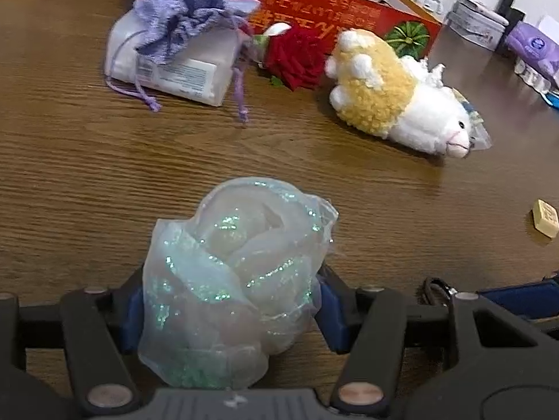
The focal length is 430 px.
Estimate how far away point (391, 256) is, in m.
0.226
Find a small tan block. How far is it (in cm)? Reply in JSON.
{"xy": [546, 218], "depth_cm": 28.5}
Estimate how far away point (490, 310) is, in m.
0.084
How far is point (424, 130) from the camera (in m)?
0.301
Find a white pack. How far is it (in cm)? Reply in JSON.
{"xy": [182, 73], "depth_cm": 27.5}
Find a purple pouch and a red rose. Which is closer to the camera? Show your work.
Purple pouch: at (182, 22), depth: about 23.7 cm
Red rose: at (297, 56), depth: about 34.3 cm
Depths: 23.7 < 34.3
Closer: purple pouch
